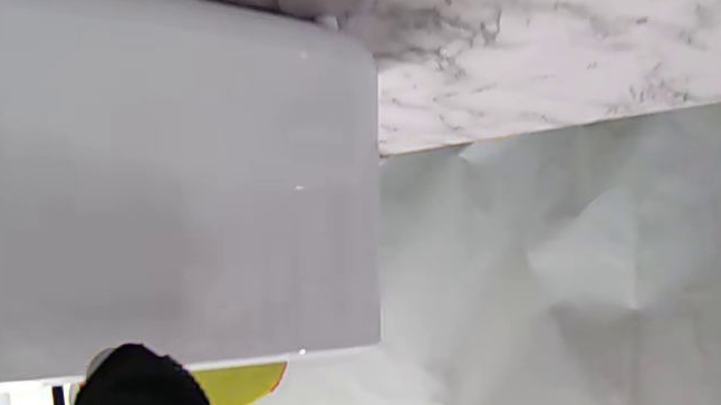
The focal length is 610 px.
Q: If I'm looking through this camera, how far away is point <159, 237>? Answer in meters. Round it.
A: approx. 0.25 meters
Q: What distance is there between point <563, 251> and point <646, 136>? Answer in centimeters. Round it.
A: approx. 19 centimeters
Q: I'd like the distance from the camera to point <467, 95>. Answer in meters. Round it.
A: approx. 0.45 meters
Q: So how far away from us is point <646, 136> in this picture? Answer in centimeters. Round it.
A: approx. 80 centimeters
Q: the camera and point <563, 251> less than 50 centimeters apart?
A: no
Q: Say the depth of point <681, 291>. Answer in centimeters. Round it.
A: approx. 74 centimeters
